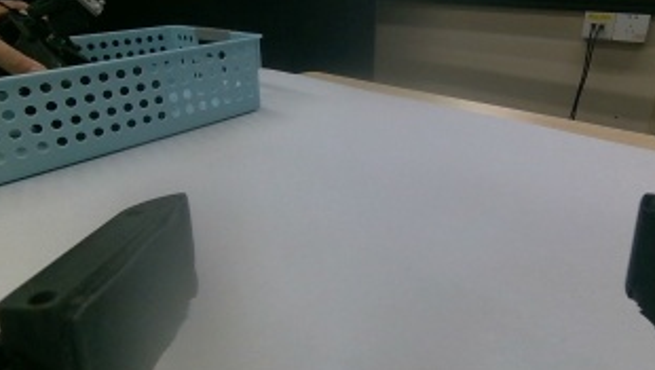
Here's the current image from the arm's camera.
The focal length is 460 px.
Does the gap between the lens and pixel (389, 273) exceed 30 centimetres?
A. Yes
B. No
B. No

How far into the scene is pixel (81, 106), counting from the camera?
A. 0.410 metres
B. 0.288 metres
A. 0.410 metres

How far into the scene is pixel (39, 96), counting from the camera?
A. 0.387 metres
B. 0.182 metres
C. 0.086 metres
A. 0.387 metres

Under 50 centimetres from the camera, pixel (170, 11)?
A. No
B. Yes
A. No

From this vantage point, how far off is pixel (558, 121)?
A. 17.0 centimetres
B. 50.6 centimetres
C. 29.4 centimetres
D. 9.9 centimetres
B. 50.6 centimetres

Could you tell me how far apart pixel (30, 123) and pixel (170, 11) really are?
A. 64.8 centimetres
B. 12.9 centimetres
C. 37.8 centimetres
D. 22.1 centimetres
A. 64.8 centimetres

